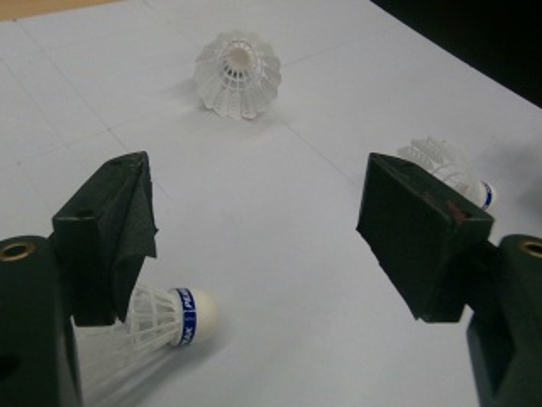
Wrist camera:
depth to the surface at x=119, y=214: 0.082 m.
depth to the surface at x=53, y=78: 0.259 m.
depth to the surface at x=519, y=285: 0.067 m.
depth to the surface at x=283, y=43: 0.376 m.
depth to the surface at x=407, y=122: 0.344 m.
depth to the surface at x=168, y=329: 0.156 m.
